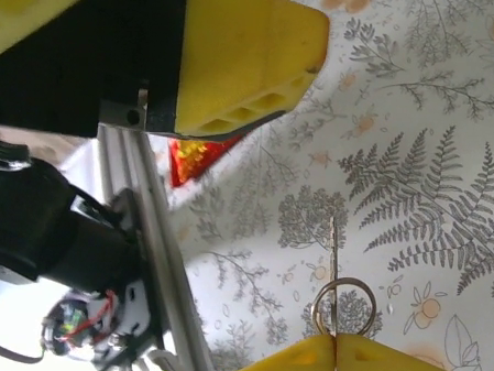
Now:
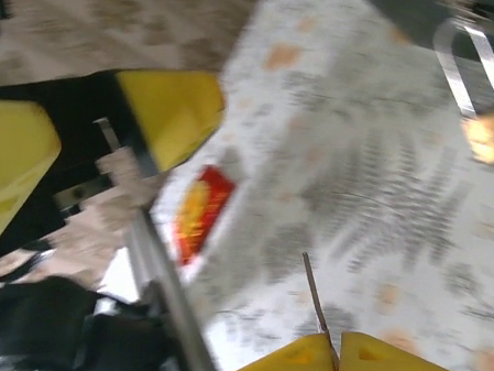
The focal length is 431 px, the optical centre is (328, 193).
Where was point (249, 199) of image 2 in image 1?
[271, 143]
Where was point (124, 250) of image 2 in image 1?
[95, 141]
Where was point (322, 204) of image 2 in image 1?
[366, 182]
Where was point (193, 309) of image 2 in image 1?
[176, 238]
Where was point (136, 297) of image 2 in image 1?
[104, 199]
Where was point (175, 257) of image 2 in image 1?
[163, 172]
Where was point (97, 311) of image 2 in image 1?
[70, 210]
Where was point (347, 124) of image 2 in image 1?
[415, 106]
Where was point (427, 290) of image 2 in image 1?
[479, 320]
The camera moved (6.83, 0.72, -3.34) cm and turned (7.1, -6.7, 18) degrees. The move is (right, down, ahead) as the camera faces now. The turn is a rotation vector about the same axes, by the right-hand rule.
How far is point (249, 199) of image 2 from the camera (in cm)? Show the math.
In image 1: (271, 143)
Lens distortion: small
Without the rotation = (271, 143) rotated by (-7.1, 6.7, -18) degrees = (317, 208)
Disparity in x = 317 − 249 = 68 px
Pixels from centre = 317 − 328 = -11 px
Depth = (focal length × move right − pixels from centre × move ahead) ÷ disparity = (431 × 6.83 − (-11) × (-3.34)) ÷ 68 = (2943.73 − 36.74) ÷ 68 = 2906.99 ÷ 68 = 42.7 cm
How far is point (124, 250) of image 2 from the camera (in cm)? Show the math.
In image 1: (95, 141)
Lens distortion: small
Without the rotation = (95, 141) rotated by (-7.1, 6.7, -18) degrees = (159, 258)
Disparity in x = 159 − 124 = 35 px
Pixels from centre = 159 − 328 = -169 px
Depth = (focal length × move right − pixels from centre × move ahead) ÷ disparity = (431 × 6.83 − (-169) × (-3.34)) ÷ 35 = (2943.73 − 564.46) ÷ 35 = 2379.27 ÷ 35 = 68.0 cm
